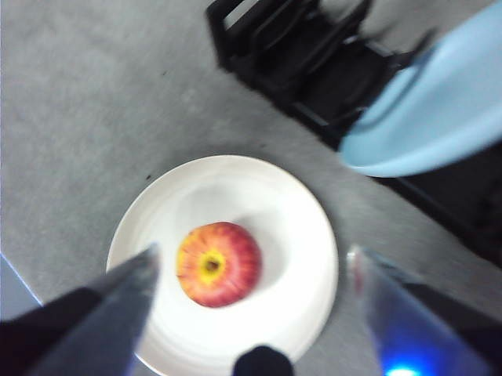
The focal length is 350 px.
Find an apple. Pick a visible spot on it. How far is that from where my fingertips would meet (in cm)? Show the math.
Where the fingertips would meet: pixel (257, 254), depth ≈ 13.4 cm
Apple: pixel (218, 258), depth ≈ 26.6 cm
Forward = object depth - fingertip depth = 26.6 - 13.4 = 13.2 cm
Right of the fingertips ≈ -2.9 cm
Down from the fingertips ≈ 2.9 cm
Straight-line distance = √(forward² + right² + down²) = √(13.2² + (-2.9)² + 2.9²) = 13.8 cm
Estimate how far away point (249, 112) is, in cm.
38.1
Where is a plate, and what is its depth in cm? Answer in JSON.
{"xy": [190, 340], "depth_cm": 30.6}
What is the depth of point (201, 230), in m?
0.274
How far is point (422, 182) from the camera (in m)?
0.335
